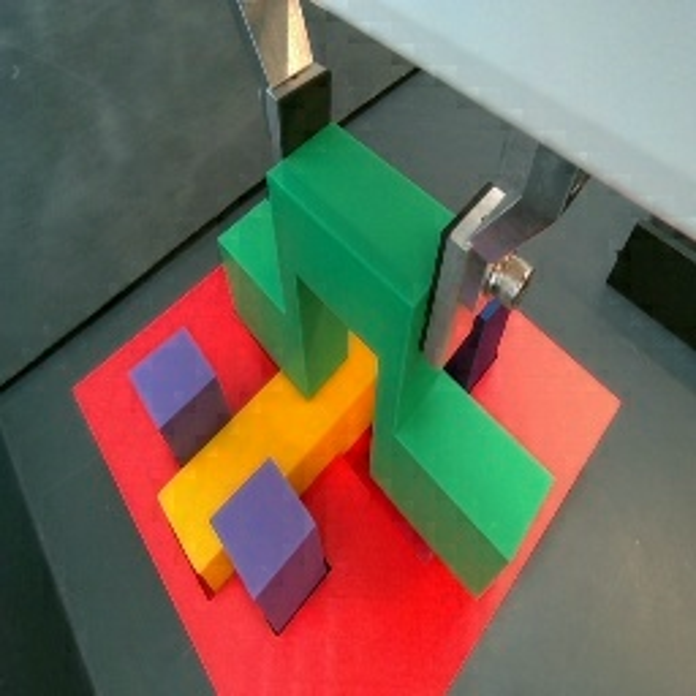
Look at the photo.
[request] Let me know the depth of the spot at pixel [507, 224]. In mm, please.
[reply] Approx. 102 millimetres.
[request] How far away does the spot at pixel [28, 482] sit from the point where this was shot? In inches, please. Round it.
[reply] Approx. 11 inches.
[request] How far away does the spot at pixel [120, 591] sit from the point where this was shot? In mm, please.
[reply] Approx. 256 millimetres.
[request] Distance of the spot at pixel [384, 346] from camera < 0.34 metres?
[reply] Yes.
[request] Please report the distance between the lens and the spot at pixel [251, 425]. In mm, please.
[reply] Approx. 210 millimetres.
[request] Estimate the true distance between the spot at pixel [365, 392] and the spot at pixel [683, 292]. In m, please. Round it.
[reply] Approx. 0.25 metres.
